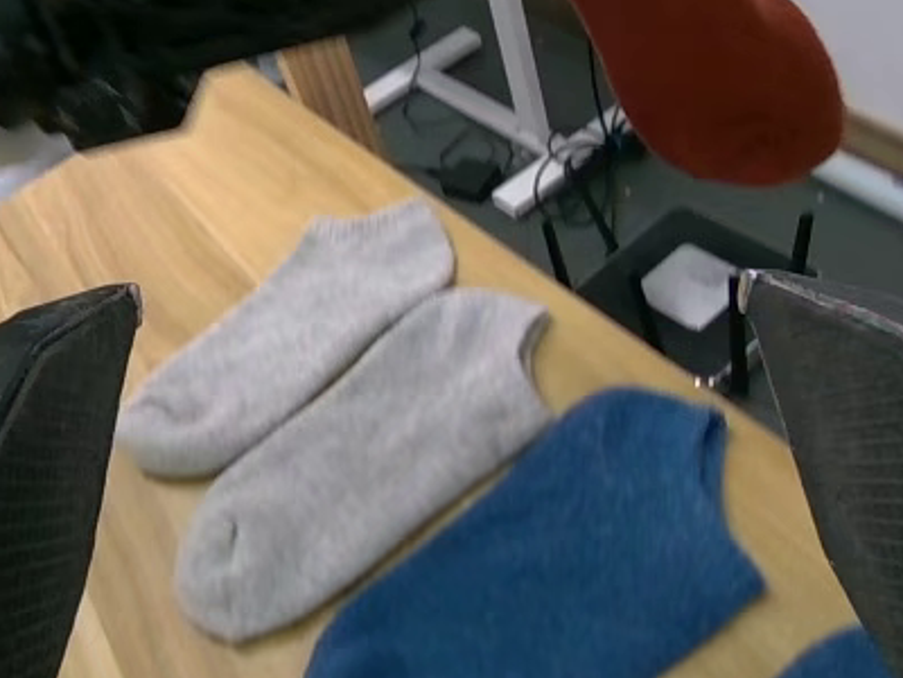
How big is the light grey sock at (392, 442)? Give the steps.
Real size ≈ 18.8 cm
Edge pixels: (191, 615), (542, 314)
Size in pixels = sqrt((542 - 191)^2 + (615 - 314)^2) = 462 px
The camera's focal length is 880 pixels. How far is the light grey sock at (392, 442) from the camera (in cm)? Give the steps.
Distance from the camera = focal length * real size / size in pixels = 880 * 18.8 / 462 = 35.8 cm
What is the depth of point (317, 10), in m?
0.179
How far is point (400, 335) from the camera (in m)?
0.404
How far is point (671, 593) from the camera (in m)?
0.284
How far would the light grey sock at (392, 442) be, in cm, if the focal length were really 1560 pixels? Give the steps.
Distance from the camera = focal length * real size / size in pixels = 1560 * 18.8 / 462 = 63.5 cm
